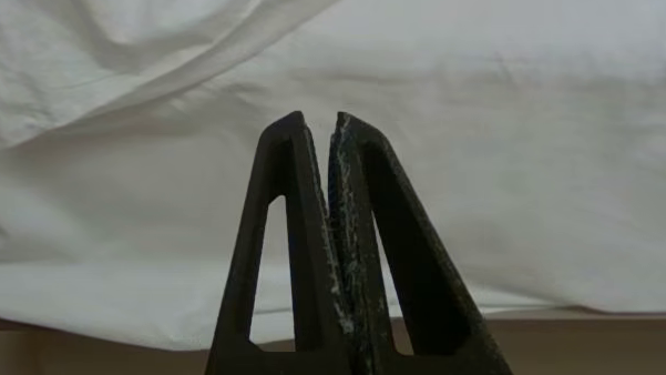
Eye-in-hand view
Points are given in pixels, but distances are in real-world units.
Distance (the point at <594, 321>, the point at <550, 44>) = 10 inches
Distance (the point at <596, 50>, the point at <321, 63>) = 7 inches
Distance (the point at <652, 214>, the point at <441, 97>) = 8 inches
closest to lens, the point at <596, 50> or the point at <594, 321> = the point at <596, 50>
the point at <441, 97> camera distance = 19 inches
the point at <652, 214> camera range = 22 inches
